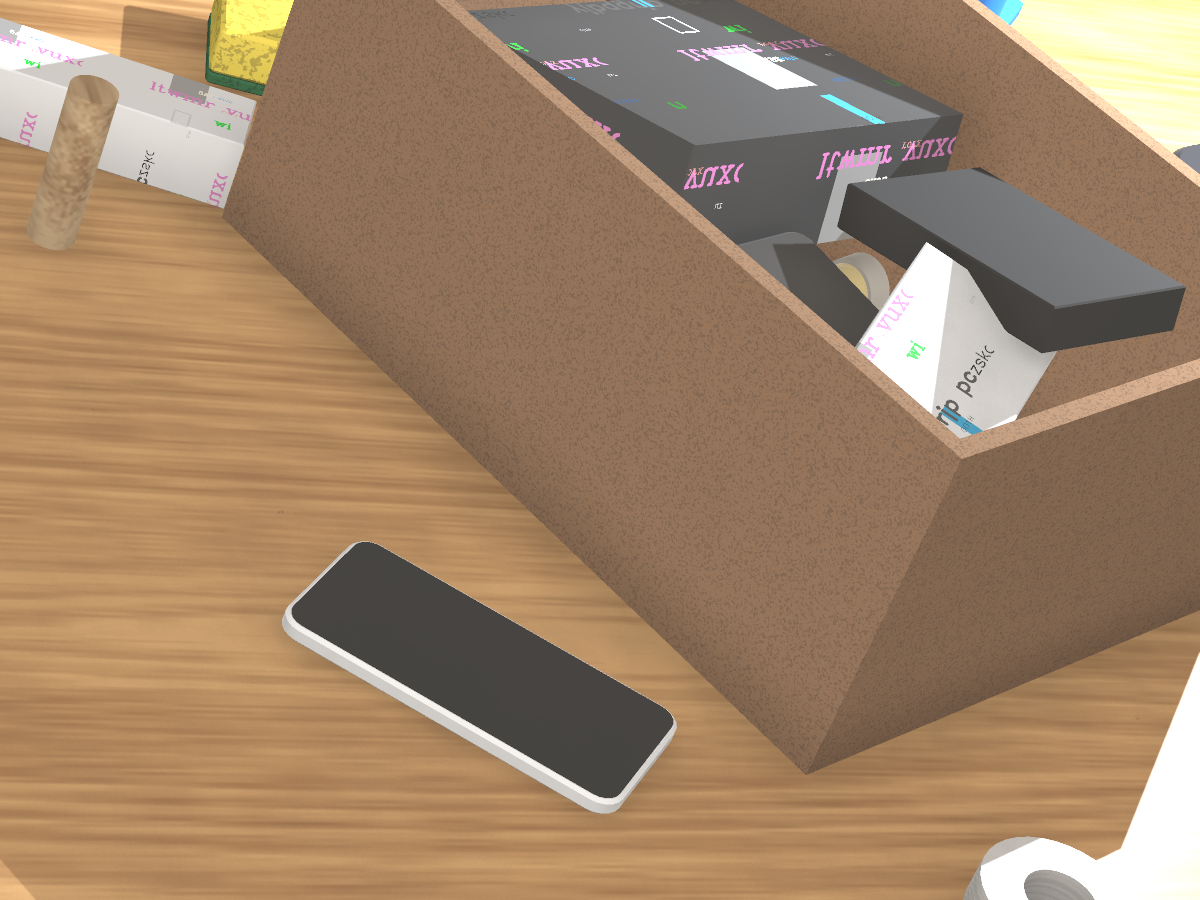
> In this picture, how far from the camera is the cylinder at column 72, row 162, in m? Reply in plain English.
About 1.60 meters from the camera.
> I'd like the distance from the camera to the box at column 1016, row 257. [m] Reply in plain English.
That's 1.60 meters.
> What distance separates the phone at column 481, row 676 from the camera, in m? Reply in plain English.
That's 1.47 meters.
